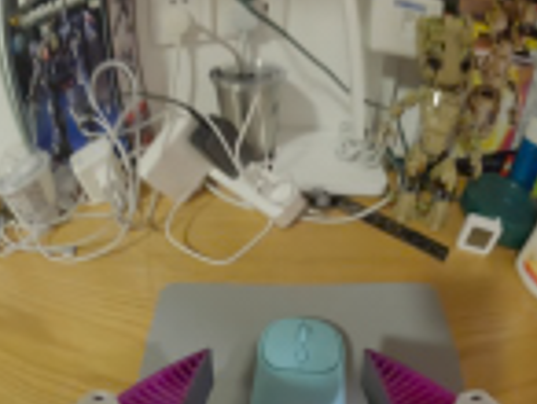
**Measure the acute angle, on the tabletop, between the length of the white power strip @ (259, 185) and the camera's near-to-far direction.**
about 47°

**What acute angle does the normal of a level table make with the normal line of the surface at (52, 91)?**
about 90°

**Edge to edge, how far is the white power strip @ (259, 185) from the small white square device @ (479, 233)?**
about 17.6 centimeters

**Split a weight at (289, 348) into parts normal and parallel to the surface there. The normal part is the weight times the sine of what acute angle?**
about 81°

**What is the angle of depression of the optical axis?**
about 39°

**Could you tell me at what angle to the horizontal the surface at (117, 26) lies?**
about 88°

